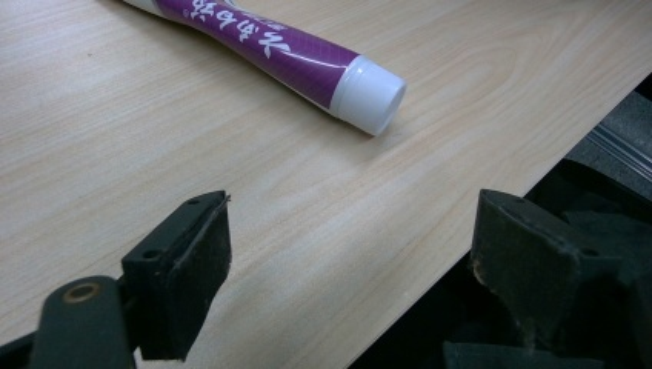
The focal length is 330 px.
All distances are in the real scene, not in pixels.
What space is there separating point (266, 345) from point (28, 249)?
3.52 inches

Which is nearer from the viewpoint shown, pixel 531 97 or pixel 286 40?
pixel 286 40

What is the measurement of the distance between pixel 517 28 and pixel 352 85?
0.154 m

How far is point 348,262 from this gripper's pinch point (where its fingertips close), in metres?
0.025

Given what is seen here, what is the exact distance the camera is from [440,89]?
0.179 meters

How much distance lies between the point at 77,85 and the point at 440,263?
0.179 meters

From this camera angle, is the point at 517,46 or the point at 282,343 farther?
the point at 517,46

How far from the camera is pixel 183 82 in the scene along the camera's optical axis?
0.162m

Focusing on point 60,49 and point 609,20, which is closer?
point 60,49

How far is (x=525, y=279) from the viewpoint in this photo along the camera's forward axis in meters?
0.074

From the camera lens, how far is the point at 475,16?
220 millimetres

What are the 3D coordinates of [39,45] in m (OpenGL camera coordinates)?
(-0.142, 0.069, -0.164)

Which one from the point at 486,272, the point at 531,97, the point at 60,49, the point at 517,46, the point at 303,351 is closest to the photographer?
the point at 486,272

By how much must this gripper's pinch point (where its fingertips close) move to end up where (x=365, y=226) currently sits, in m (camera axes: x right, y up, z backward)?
(0.006, -0.009, -0.021)

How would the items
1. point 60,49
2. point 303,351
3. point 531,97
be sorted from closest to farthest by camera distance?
point 303,351 < point 60,49 < point 531,97

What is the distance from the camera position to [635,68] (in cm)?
21.1

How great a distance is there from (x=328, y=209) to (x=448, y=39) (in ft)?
0.462

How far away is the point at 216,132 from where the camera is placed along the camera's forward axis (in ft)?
0.488

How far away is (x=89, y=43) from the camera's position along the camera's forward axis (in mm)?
168

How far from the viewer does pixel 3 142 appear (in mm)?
135

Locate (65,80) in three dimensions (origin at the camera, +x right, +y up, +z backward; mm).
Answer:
(-122, 49, -154)

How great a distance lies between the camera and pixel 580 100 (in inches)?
7.43

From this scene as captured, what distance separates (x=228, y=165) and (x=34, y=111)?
0.291ft

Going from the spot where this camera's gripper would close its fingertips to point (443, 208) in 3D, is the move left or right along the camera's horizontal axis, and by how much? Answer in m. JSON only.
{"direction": "right", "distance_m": 0.041}

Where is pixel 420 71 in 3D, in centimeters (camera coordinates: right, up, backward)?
(5.2, 6.3, -18.5)

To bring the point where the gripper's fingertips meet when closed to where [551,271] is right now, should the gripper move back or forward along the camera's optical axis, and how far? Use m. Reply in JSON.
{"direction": "back", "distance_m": 0.047}

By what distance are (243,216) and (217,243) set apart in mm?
45
